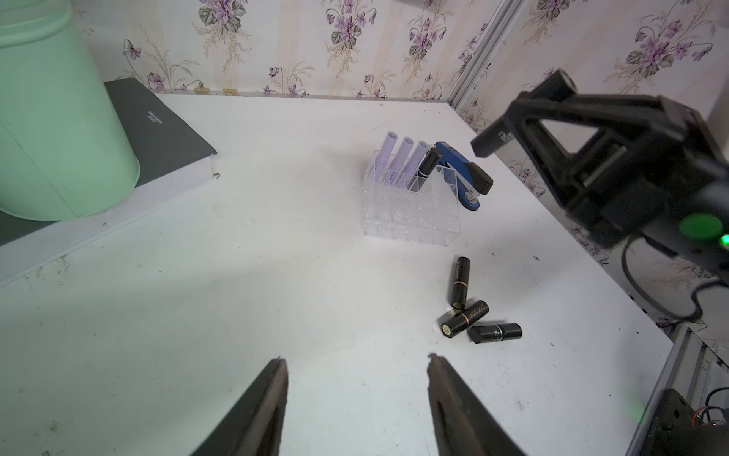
Input: distance camera pixel <596, 388>
(in cm)
Output: From where the picture was taken, pixel <596, 388> is about 36.5 cm away.
Input: Distance of pixel <596, 388> relative to pixel <82, 15>, in cm?
Output: The actual distance between pixel <82, 15> and pixel <596, 388> is close to 86.1 cm.
Input: Check whether the distance from the camera to pixel <202, 129> exceeds 20 cm. Reply YES or NO.
Output: YES
